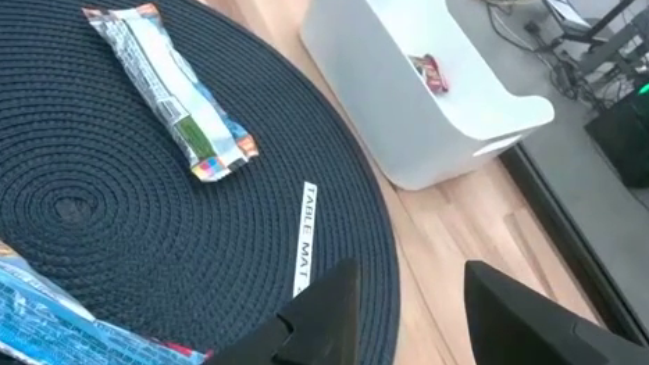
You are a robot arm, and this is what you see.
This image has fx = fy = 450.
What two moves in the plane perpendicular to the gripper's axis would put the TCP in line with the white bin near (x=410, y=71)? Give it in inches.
0.6 to the right / 1.2 up
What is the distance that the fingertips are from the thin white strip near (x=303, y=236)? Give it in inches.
7.2
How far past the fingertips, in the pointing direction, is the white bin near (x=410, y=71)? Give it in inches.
8.4
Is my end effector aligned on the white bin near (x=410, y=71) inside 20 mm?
nope
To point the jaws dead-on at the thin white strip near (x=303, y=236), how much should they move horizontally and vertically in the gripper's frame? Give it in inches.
2.1 to the left / 2.6 down
